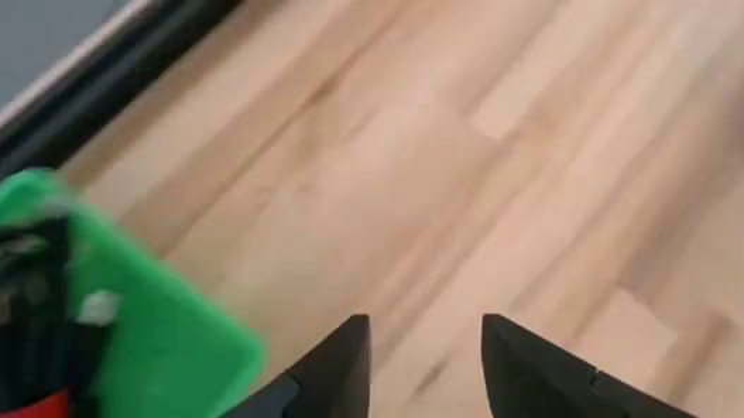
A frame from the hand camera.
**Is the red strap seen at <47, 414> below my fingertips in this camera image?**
yes

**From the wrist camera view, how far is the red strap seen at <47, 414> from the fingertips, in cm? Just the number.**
14.4

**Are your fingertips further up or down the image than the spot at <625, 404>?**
up

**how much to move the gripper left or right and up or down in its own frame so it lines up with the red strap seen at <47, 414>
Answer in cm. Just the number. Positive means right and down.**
-13.0, 5.1

